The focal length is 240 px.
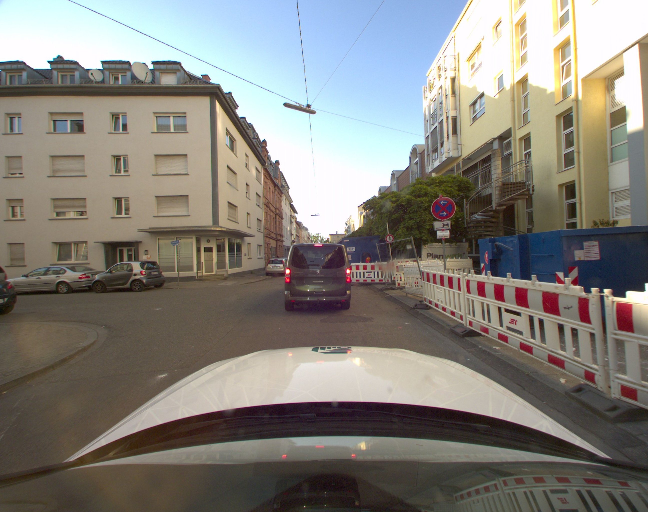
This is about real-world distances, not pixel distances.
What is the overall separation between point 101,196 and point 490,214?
73.0 feet

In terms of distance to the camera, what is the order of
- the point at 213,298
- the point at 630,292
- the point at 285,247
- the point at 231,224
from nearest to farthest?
the point at 630,292 → the point at 213,298 → the point at 231,224 → the point at 285,247

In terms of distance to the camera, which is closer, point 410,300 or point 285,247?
point 410,300

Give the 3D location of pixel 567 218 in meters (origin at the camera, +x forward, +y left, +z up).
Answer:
(10.01, -9.85, 1.45)

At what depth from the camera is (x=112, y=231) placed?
51.7ft

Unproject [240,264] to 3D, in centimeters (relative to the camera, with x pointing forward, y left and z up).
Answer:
(2034, 735, -85)

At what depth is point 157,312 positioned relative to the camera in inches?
288

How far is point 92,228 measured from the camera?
15.7m

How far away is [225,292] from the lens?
10910mm

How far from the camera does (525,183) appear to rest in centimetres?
1025

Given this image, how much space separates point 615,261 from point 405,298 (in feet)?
15.9

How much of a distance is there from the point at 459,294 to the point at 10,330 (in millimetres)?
10073

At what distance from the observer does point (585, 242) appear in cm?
387

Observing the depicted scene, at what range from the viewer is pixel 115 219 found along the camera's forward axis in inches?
620

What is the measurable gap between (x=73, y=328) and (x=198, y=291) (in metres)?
5.79

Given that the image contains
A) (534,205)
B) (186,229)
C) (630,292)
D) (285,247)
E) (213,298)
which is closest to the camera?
(630,292)

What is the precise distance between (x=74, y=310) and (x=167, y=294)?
2999 millimetres

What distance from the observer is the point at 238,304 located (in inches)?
316

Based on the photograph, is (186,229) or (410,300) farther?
(186,229)

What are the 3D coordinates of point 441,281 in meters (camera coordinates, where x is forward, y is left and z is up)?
(5.40, -2.52, -0.58)

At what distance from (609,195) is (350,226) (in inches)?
2638

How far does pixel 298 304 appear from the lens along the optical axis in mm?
6702

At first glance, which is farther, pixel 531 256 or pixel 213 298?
pixel 213 298
